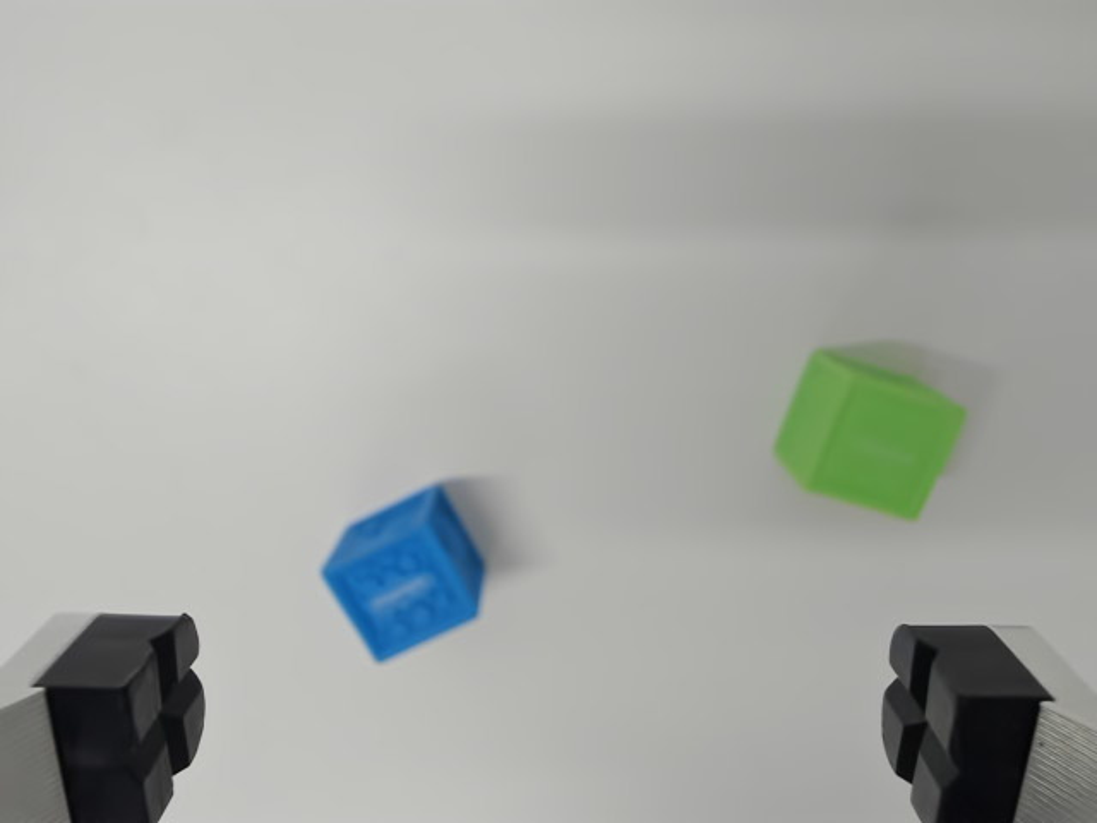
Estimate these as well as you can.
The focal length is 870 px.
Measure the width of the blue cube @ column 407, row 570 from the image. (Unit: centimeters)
Around 7.2 cm, I'd say.

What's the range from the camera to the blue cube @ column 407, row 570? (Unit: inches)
Roughly 15.5 in from the viewpoint.

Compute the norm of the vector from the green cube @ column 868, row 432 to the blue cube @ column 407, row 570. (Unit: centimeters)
Roughly 21.2 cm.

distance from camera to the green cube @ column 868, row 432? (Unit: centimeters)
Looks like 37.5 cm.

